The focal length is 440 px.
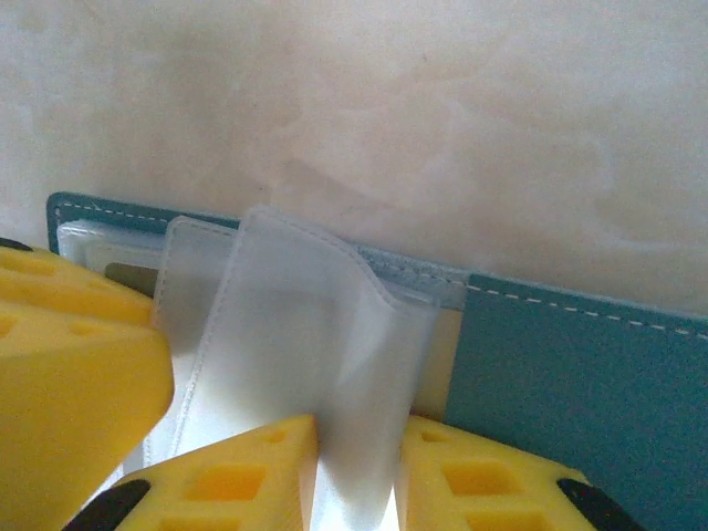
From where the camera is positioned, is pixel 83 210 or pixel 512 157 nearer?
pixel 512 157

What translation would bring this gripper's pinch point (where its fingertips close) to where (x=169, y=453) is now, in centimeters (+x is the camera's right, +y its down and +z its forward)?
(-4.4, 0.8, 0.9)

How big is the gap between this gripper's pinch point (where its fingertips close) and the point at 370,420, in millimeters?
13

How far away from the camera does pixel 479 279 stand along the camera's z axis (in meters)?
0.08

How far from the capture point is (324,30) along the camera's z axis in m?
0.08

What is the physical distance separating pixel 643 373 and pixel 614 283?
0.01 metres

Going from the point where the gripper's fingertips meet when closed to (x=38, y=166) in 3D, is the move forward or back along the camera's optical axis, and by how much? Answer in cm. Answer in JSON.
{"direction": "forward", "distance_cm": 2.0}

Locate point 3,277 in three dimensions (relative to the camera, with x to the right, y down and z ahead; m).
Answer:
(-0.062, 0.001, 0.076)

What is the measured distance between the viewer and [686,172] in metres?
0.06

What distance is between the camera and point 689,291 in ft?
0.22

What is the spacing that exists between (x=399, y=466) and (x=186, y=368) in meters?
0.05

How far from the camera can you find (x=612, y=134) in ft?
0.22

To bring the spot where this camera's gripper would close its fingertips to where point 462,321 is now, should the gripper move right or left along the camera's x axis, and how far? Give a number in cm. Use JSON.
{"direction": "right", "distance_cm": 1.9}

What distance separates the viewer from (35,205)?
117 millimetres

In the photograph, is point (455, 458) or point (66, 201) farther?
point (66, 201)

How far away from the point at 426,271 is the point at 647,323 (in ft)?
0.12

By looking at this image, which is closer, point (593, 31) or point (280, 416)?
point (593, 31)

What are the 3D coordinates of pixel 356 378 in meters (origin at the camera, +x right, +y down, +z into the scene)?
(0.000, 0.021, 0.082)

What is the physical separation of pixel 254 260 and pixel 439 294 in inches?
1.47

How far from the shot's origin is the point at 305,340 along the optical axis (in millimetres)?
86

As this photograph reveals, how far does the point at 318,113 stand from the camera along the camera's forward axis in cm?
8.2

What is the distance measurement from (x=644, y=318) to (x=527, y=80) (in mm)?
42

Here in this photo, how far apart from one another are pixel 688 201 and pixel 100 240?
113 millimetres

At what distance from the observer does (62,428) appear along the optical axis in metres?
0.06

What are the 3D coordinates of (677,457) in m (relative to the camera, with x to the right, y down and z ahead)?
(0.054, 0.031, 0.072)
